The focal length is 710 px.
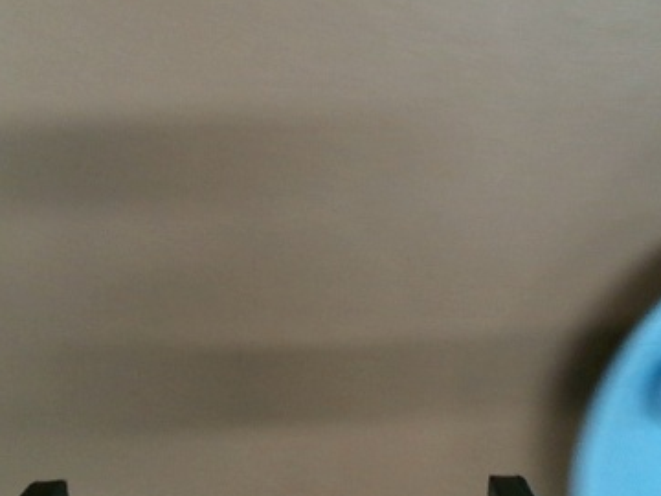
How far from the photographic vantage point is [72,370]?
264 millimetres

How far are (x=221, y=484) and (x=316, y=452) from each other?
39 millimetres

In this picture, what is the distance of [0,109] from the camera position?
24.1cm

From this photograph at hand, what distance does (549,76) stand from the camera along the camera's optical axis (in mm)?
238

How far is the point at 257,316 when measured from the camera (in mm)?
259

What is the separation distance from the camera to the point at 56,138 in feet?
0.799

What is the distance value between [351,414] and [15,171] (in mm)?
149

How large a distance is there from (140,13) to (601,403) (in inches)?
7.96

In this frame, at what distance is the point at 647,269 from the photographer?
0.253m

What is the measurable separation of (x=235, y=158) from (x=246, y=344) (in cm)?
6.8

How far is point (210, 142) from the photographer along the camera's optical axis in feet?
0.800

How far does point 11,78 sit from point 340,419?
169 millimetres

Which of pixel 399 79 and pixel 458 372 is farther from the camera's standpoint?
pixel 458 372

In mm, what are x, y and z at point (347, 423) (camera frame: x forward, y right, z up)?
(269, 7, -66)

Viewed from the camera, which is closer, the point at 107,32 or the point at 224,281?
the point at 107,32

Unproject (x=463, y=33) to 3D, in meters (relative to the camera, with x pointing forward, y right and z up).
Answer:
(0.235, 0.044, 0.071)

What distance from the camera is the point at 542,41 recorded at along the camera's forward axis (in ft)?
0.771

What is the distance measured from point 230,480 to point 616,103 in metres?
0.197

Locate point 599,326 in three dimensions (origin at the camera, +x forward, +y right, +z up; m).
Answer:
(0.258, 0.097, -0.028)

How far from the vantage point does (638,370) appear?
0.824ft
